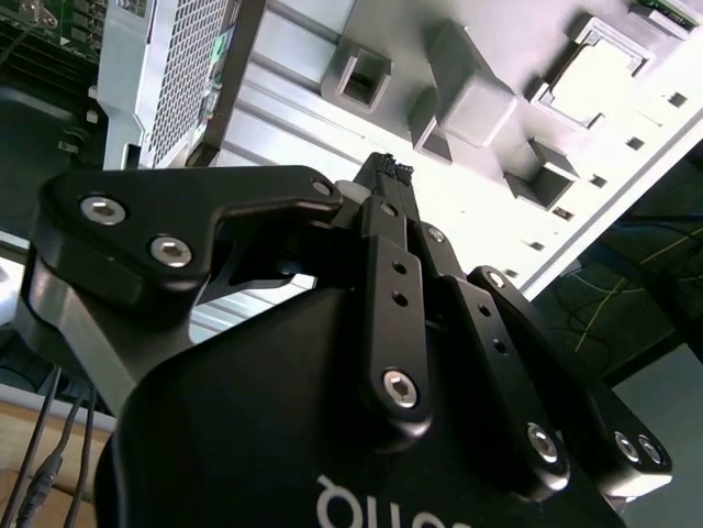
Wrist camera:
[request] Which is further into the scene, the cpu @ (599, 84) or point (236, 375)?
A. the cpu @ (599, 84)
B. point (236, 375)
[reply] A.
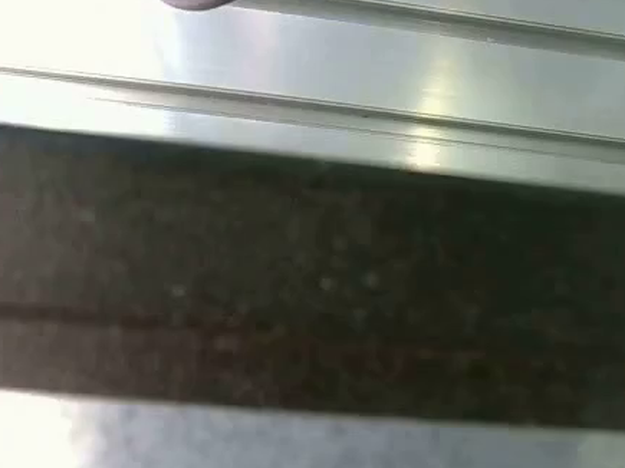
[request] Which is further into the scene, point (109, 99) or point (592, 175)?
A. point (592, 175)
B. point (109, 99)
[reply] A.
